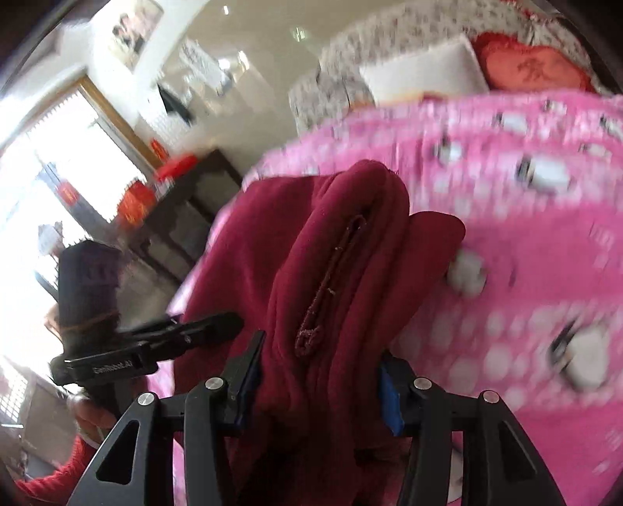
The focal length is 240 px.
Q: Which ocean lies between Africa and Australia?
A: The Indian Ocean lies between Africa and Australia.
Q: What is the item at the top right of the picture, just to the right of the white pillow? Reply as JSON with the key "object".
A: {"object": "red cushion"}
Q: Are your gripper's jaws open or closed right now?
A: They are partly open, closed around a thick bundle of folded cloth.
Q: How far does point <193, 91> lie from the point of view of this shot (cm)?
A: 118
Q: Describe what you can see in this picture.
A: Black gripper jaws hold a folded dark red cloth in front of a bed with a pink penguin-patterned cover, with pillows at the top and a bright window on the left.
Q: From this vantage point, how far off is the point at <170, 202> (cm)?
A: 137
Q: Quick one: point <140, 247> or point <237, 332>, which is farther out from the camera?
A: point <140, 247>
